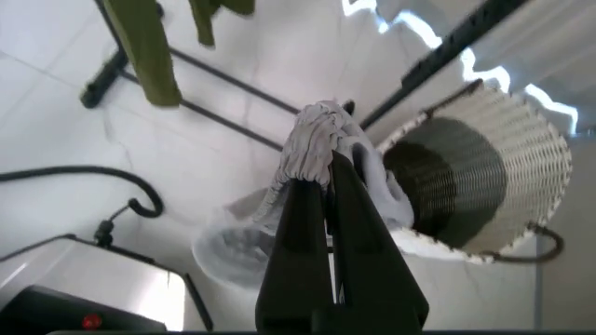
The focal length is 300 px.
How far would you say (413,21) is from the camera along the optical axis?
1264 mm

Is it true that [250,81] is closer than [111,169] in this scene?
No

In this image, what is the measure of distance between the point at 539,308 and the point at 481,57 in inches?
38.77

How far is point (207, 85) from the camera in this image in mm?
958

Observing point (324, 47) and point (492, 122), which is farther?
point (324, 47)

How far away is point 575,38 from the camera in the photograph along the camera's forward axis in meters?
1.03

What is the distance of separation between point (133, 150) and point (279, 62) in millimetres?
551

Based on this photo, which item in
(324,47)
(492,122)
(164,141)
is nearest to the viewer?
(492,122)

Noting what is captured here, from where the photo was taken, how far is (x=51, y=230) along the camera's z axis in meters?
0.76

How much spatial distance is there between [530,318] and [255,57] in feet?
4.37

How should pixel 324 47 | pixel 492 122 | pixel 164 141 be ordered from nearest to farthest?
pixel 492 122 → pixel 164 141 → pixel 324 47

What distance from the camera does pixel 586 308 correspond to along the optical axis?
3.043ft

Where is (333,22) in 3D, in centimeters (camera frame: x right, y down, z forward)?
(14.5, -55.5, 115.4)

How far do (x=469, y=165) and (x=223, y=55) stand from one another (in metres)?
0.84

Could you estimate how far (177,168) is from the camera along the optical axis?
88.4cm

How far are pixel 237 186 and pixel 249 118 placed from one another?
0.734 ft

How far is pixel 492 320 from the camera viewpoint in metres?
1.01

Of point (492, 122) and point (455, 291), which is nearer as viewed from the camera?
point (492, 122)

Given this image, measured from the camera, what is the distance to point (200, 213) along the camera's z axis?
86.4 cm

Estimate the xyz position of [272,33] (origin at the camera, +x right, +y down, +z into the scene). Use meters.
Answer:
(-0.086, -0.477, 1.070)

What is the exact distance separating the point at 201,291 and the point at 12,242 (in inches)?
18.84

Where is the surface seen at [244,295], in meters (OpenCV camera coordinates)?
(-0.146, 0.363, 0.836)

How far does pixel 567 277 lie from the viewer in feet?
3.29
